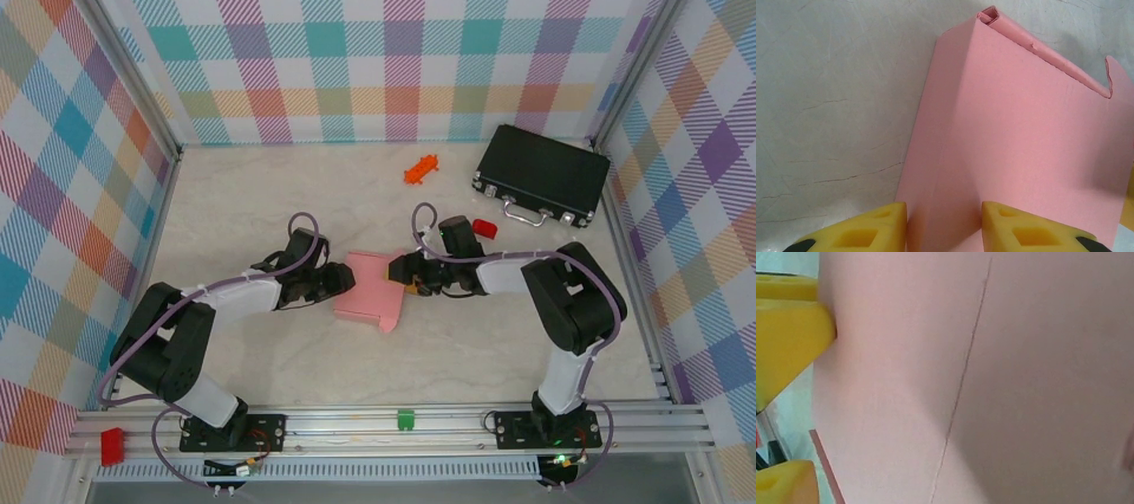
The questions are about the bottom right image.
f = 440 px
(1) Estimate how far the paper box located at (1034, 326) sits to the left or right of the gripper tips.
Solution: 17 mm to the right
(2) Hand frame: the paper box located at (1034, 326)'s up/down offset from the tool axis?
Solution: 40 mm up
